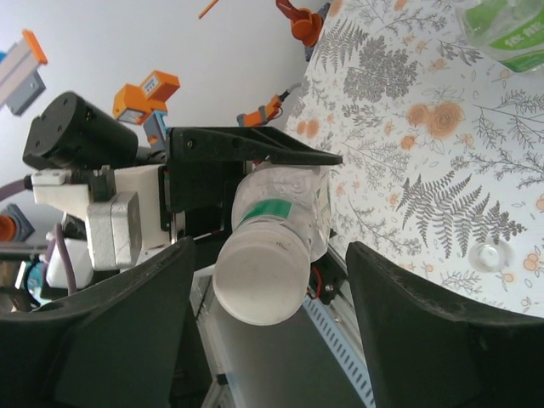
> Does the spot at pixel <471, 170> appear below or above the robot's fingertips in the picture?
Above
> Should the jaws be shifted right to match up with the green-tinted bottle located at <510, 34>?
Yep
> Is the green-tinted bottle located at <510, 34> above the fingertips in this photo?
Yep
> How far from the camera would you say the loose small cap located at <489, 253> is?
357mm
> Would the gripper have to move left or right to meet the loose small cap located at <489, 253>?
Right
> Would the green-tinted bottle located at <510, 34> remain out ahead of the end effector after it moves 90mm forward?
Yep
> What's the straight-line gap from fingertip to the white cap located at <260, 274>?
17mm
